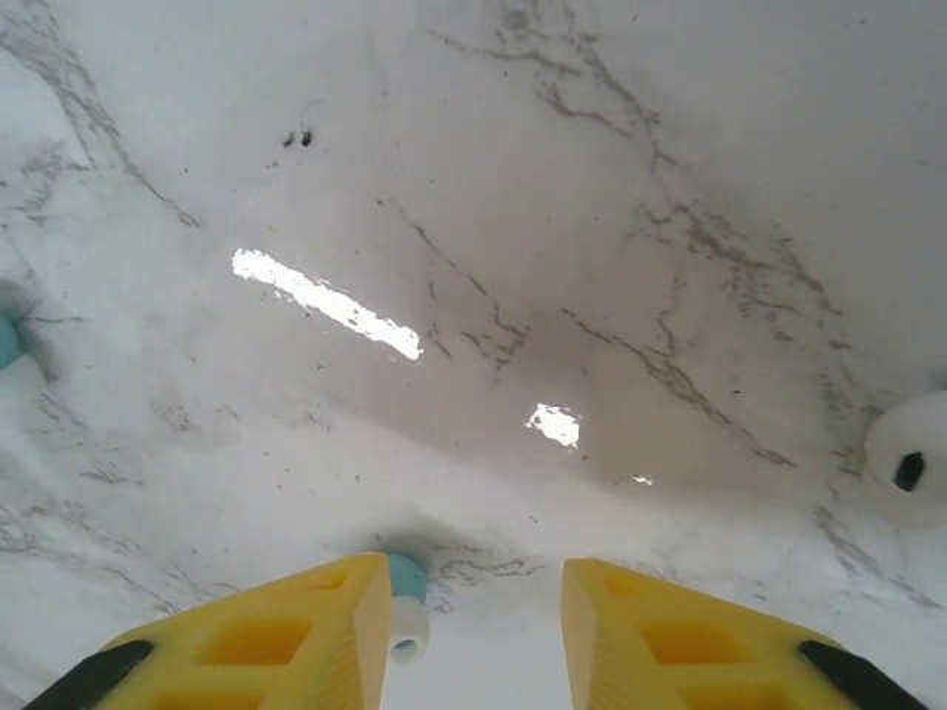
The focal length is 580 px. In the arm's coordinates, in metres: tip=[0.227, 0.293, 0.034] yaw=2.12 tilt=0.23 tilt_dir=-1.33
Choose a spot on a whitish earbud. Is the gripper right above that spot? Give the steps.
Whitish earbud: pixel (904, 444)
Spot straight below the gripper: (505, 496)
Error right in the picture: about 0.059 m
Error up in the picture: about 0.026 m
Picture right, in the arm's axes = (cos(yaw), sin(yaw)) = (cos(2.12), sin(2.12)) = (-0.522, 0.853)
Picture up, in the arm's axes = (-sin(yaw), cos(yaw)) = (-0.853, -0.522)
Move = error right * picture right + error up * picture up = 0.059 * (-0.522, 0.853) + 0.026 * (-0.853, -0.522) = (-0.053, 0.037) m
New position = tip + move = (0.227, 0.293) + (-0.053, 0.037) = (0.174, 0.330) m
Length of the move = sqrt((-0.053)^2 + 0.037^2) = 0.065 m
Lined up (within 0.02 m)? 0.065 >= 0.02, so no
